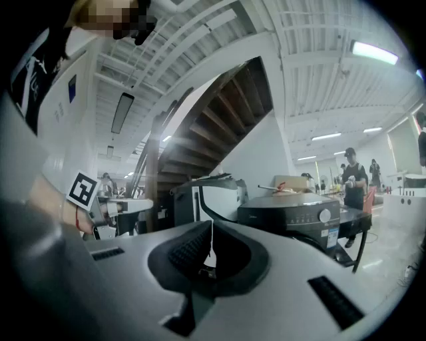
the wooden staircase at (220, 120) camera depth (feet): 5
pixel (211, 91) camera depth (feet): 3
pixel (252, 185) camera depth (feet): 7
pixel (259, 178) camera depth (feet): 6
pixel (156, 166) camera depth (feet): 5
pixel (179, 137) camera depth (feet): 4
